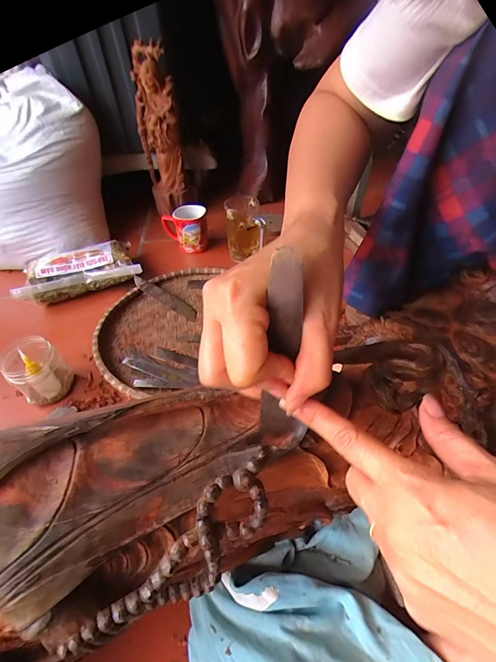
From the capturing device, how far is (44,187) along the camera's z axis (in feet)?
2.500

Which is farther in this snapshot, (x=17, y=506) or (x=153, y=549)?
(x=153, y=549)

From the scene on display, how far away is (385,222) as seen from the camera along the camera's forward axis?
11.09 inches

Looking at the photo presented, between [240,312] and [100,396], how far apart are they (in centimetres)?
44.8

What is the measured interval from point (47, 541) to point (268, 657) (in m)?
0.218

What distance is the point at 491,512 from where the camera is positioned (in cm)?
14.1

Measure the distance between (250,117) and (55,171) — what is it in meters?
0.489

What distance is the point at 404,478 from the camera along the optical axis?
0.165 metres

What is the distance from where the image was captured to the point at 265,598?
294 millimetres

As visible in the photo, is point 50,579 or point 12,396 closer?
point 50,579

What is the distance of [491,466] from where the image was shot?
167 millimetres

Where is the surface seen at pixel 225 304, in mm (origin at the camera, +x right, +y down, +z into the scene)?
(-11, -13, 172)

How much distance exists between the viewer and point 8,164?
2.488 feet

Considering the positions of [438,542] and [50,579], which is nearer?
[438,542]

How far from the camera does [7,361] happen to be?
1.670 feet

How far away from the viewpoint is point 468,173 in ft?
0.831

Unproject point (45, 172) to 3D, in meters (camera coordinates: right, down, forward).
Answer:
(-0.446, -0.348, 0.754)

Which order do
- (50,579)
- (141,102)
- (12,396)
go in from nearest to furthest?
(50,579) < (12,396) < (141,102)

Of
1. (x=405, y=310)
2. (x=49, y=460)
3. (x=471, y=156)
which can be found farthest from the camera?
(x=405, y=310)

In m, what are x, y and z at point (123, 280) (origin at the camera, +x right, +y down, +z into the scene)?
(-0.263, -0.106, 0.723)

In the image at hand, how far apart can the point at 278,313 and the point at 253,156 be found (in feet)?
2.795

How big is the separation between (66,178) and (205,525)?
84.3cm

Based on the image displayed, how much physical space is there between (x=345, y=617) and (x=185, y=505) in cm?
21.7
